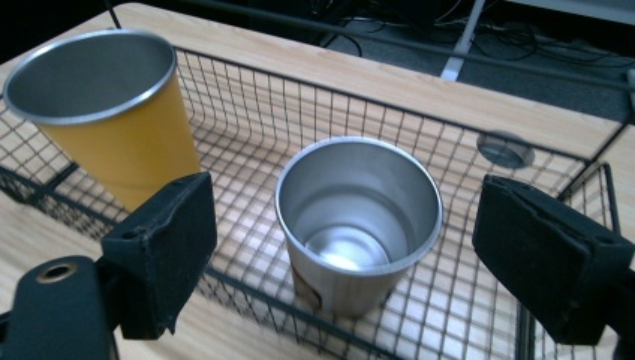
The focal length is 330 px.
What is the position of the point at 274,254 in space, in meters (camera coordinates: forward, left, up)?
(0.228, 0.030, -0.052)

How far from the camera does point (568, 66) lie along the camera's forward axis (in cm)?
149.1

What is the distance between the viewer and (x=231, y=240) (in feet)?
0.77

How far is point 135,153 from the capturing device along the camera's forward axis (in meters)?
0.18

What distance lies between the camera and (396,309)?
0.672 ft

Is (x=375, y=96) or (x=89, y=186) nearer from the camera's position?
(x=89, y=186)

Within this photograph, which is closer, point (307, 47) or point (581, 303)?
point (581, 303)

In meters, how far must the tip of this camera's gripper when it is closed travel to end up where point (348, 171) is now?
0.09

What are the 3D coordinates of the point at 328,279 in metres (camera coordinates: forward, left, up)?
(0.152, -0.006, -0.047)

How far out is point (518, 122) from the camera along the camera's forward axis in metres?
0.32

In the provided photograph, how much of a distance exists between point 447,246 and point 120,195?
0.23 m

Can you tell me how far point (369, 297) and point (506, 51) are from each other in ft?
5.93

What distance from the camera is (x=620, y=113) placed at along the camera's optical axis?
1.29m

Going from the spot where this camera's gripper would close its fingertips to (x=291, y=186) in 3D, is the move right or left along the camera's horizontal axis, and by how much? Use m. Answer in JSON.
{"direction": "left", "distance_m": 0.023}

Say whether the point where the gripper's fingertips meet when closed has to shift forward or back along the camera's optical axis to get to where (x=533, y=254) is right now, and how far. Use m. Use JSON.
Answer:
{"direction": "back", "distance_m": 0.041}

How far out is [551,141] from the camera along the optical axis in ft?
0.98

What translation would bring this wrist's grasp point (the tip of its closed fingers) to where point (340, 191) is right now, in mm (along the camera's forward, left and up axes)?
(100, -7, -1)

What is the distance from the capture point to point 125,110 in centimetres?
15.5

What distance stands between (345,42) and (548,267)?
1.74m

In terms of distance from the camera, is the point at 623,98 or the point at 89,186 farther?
the point at 623,98

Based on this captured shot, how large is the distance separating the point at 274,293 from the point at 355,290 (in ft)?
0.25

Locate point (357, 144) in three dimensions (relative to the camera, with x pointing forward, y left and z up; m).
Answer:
(0.184, -0.023, 0.020)

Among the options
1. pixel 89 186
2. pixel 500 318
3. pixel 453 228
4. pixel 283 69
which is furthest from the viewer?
pixel 283 69

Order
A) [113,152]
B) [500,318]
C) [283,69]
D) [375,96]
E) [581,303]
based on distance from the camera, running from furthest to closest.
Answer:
[283,69] → [375,96] → [500,318] → [113,152] → [581,303]

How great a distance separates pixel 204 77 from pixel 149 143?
0.21 metres

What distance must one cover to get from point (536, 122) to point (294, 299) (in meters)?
0.28

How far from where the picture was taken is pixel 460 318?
201 millimetres
